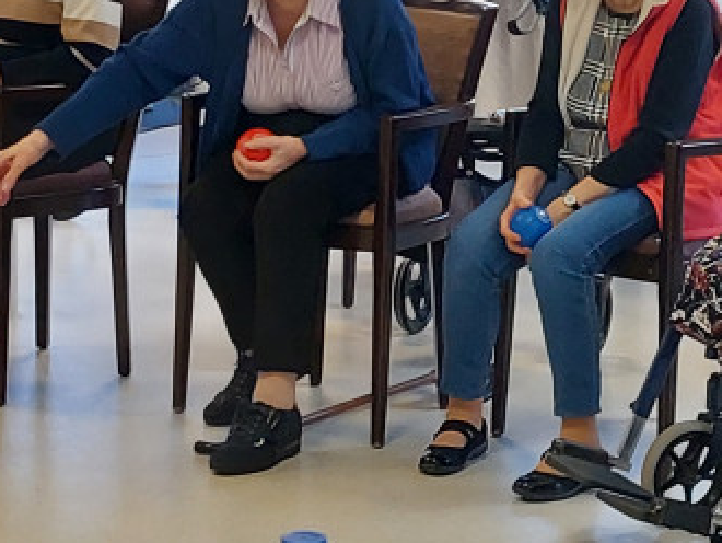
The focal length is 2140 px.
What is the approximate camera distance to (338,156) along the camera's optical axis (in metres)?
4.34

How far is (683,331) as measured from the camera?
3782 millimetres

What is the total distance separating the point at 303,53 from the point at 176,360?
2.40ft

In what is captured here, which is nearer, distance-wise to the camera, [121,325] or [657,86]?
[657,86]

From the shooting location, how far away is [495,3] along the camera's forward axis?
4.85 metres

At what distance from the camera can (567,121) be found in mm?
4353

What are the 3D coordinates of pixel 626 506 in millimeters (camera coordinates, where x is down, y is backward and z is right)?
(409, -3723, 463)

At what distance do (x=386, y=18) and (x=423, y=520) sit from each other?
1.03 metres

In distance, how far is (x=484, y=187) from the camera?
17.3 ft

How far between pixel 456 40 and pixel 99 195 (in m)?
0.85

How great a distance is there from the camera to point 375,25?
4.32m

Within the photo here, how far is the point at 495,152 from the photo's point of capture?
558 centimetres

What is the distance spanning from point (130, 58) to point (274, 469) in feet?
2.99

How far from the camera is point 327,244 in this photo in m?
4.33

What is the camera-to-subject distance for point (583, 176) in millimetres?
4335

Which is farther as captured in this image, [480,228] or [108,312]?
[108,312]

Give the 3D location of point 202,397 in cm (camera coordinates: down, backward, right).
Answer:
(28, -477, -35)

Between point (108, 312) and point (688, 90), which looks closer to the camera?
point (688, 90)

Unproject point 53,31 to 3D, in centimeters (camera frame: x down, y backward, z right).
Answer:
(-54, -486, -69)

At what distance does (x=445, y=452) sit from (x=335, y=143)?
0.66 m

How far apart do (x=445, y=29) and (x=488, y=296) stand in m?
0.69
